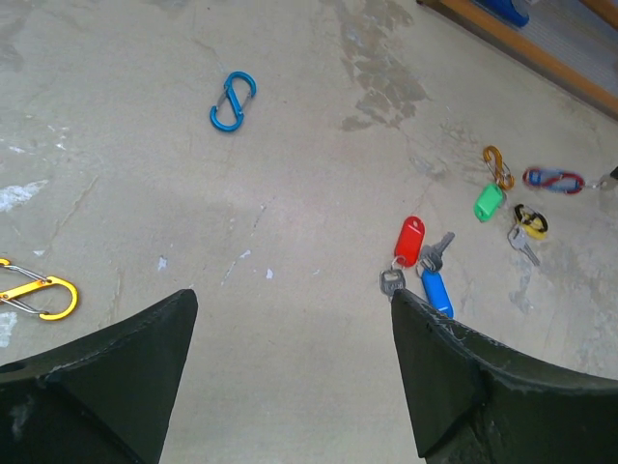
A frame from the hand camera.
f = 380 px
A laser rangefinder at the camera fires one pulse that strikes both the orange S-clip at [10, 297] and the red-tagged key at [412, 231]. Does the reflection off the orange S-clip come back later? No.
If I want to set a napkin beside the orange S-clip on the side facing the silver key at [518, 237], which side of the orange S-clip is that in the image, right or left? Right.
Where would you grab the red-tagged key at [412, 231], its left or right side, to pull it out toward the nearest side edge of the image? Right.
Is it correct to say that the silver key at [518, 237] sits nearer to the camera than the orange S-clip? No.
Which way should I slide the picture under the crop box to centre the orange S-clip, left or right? Right.
